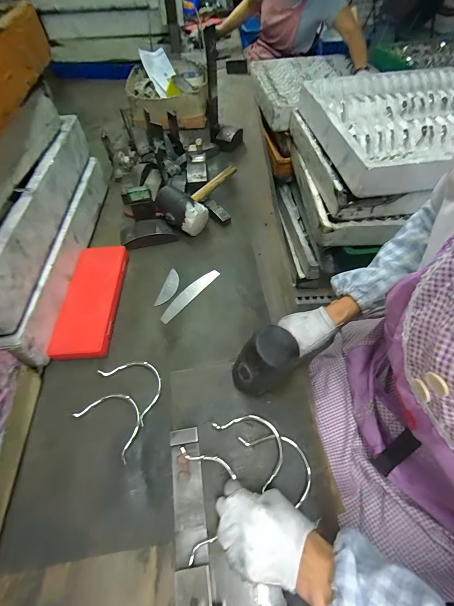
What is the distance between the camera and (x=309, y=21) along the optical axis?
1.474 m

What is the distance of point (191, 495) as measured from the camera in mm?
369

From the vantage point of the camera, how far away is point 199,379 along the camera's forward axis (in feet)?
1.533

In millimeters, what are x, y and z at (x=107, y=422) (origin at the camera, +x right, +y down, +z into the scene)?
(-186, 186, 433)

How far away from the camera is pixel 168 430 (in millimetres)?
419

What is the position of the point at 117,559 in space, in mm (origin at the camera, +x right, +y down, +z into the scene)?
(-136, 320, 347)

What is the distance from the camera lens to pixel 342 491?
1.521 ft

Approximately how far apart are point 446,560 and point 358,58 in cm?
201.1

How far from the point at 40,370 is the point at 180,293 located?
27.9cm

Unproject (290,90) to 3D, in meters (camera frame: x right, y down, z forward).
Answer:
(0.295, -0.986, 1.291)

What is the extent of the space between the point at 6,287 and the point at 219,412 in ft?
1.203

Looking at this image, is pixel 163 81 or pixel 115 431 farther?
pixel 163 81

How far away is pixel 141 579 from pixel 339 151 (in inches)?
38.30

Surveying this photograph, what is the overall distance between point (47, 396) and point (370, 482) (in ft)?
1.793

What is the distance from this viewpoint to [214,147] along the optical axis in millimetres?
887

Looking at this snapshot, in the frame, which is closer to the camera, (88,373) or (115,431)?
(115,431)

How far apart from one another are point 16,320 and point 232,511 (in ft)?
1.309

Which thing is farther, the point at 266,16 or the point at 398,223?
the point at 266,16

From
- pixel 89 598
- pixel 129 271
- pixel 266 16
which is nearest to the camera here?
pixel 89 598

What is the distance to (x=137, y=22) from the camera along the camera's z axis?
1.232 m

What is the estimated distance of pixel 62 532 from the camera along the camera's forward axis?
14.17 inches

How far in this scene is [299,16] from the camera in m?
1.432

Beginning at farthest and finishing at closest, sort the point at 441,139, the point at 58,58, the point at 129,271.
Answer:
1. the point at 58,58
2. the point at 441,139
3. the point at 129,271
